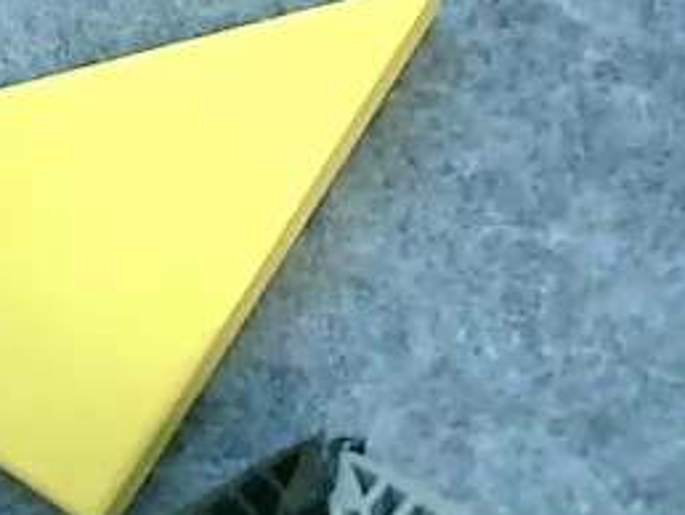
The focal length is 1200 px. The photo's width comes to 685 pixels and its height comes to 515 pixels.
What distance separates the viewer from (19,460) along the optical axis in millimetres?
123

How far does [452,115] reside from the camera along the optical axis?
0.130 metres

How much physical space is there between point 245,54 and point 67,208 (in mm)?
25

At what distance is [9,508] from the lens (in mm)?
132

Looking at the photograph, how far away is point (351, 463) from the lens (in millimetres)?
120

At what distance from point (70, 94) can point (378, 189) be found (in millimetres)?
34

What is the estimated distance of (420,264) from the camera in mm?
129

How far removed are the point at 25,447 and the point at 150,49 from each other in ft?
0.150

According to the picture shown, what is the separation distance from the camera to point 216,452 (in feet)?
0.426

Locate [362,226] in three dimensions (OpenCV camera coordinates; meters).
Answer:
(0.002, -0.003, 0.130)

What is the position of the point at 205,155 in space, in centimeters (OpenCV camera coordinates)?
(-1.4, -1.1, 12.5)

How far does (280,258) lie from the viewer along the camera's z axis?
0.411 ft

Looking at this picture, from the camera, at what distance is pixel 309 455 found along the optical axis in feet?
0.401

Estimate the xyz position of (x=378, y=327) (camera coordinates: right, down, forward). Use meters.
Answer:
(0.004, 0.008, 0.129)

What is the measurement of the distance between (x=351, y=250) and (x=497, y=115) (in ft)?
0.070

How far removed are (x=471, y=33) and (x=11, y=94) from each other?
0.162 ft

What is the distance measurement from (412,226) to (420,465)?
0.026 metres

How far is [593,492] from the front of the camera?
0.125 meters
